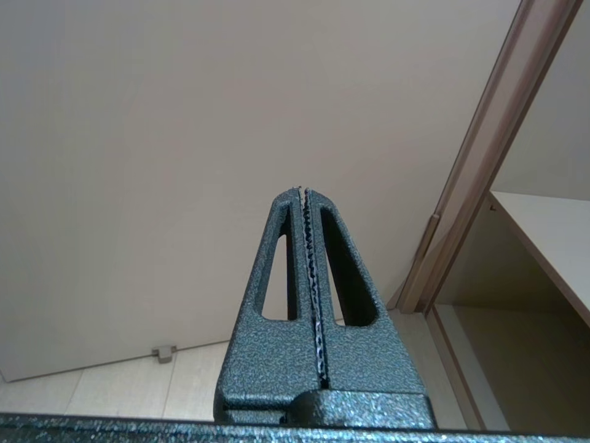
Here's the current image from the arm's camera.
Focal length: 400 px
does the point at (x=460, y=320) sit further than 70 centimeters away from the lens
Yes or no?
Yes
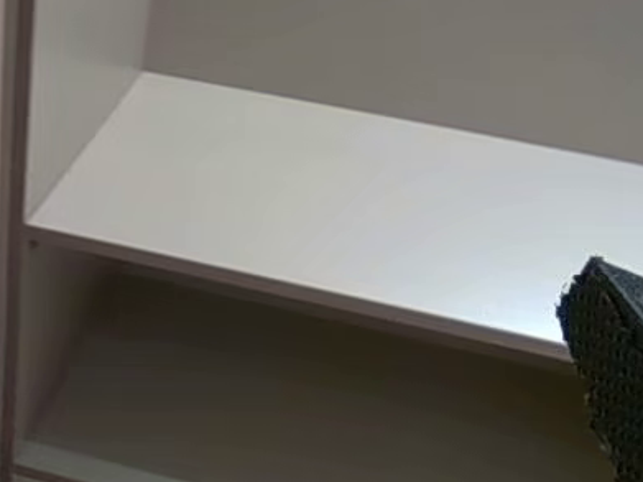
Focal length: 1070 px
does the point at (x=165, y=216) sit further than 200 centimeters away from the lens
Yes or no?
No
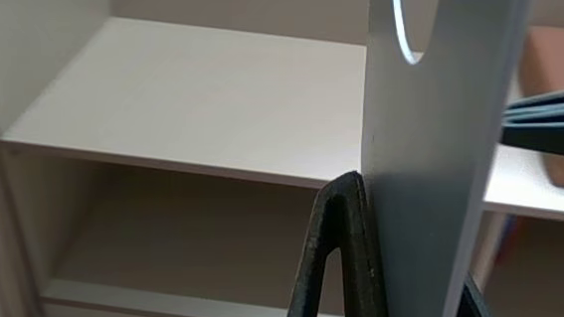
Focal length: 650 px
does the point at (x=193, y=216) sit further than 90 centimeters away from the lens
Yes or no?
Yes
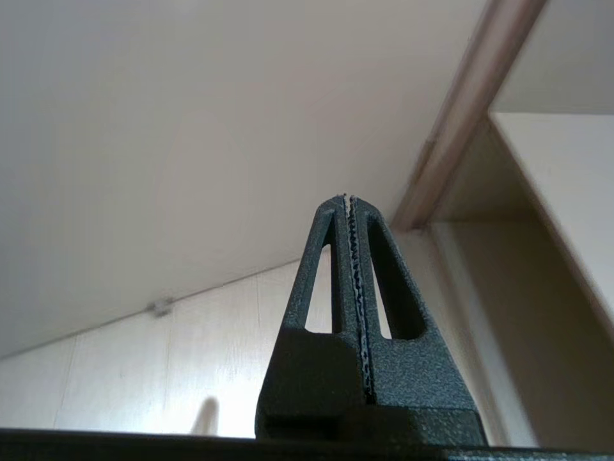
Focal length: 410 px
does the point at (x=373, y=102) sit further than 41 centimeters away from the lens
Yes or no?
Yes
